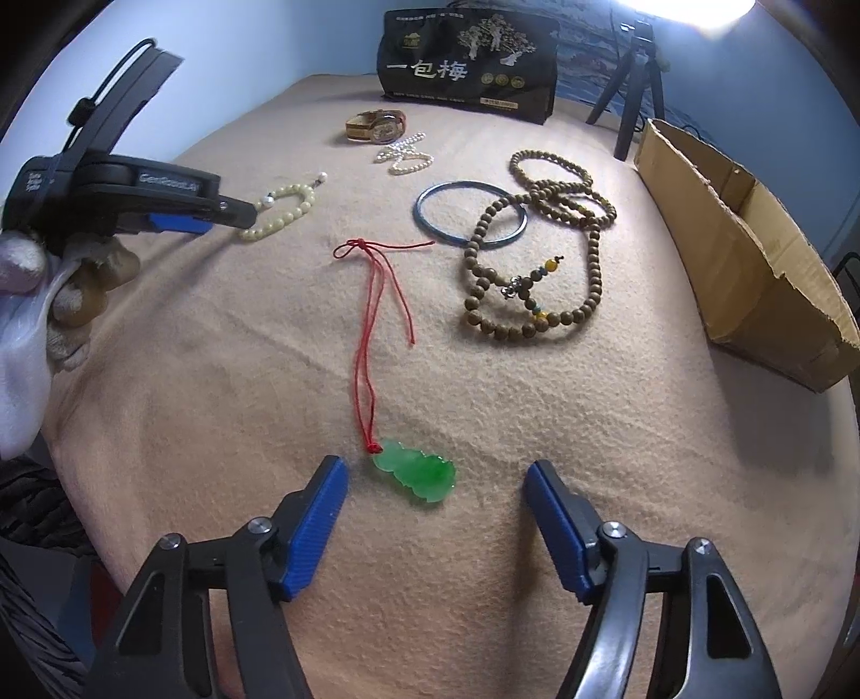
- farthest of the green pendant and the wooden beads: The wooden beads
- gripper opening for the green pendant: 14 mm
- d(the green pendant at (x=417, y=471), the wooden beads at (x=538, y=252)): 133 mm
